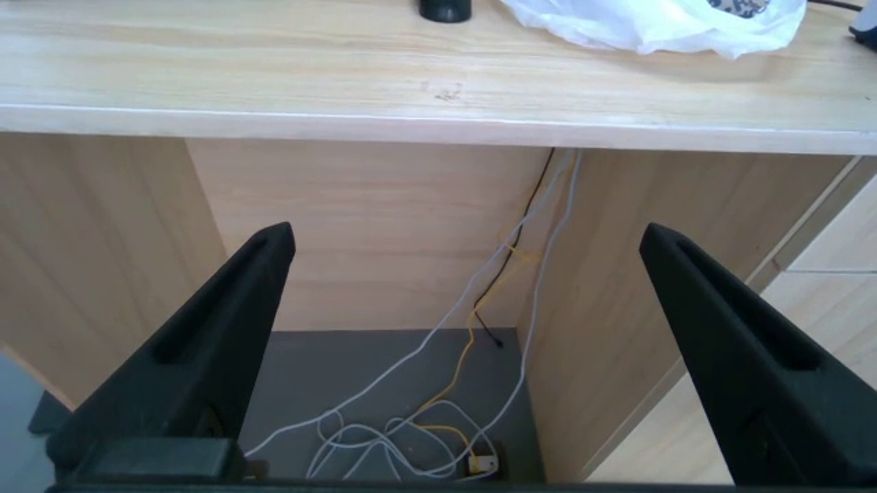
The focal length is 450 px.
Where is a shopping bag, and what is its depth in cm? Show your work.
Pixel: (644, 21)
Endpoints: (544, 29), (798, 29)
Apparent span = 798 - 544 = 254 px
True span ≈ 20.9 cm
Depth = focal length × true span / apparent span = 450 × 20.9 / 254 = 37.0 cm
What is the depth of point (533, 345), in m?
1.105
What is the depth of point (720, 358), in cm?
9.4
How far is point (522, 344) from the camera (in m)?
1.194
